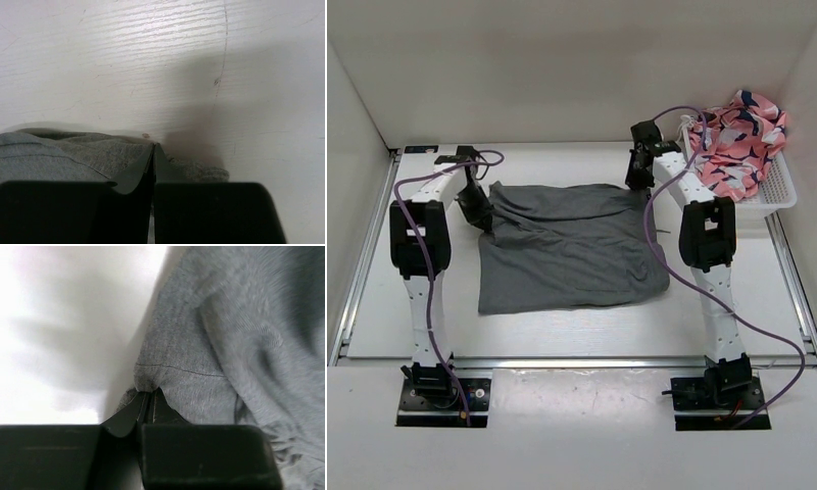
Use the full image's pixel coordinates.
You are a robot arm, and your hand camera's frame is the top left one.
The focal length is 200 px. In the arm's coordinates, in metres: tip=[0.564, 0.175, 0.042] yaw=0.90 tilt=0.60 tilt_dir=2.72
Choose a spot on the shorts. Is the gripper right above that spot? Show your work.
Shorts: pixel (61, 152)
Where the gripper would land: (159, 138)
Gap right in the picture: about -0.086 m
Gap up in the picture: about -0.014 m
Picture right, in the arm's axes = (cos(yaw), sin(yaw)) = (cos(0.90), sin(0.90)) = (0.622, 0.783)
Picture up, in the arm's axes = (-sin(yaw), cos(yaw)) = (-0.783, 0.622)
Move = gap right * picture right + gap up * picture up = -0.086 * (0.622, 0.783) + (-0.014) * (-0.783, 0.622) = (-0.043, -0.076) m
Goal = tip + move = (0.564, 0.175) + (-0.043, -0.076) = (0.521, 0.099) m
Distance to move = sqrt((-0.043)^2 + (-0.076)^2) = 0.087 m
Lined up (within 0.02 m)? 0.087 >= 0.02, so no
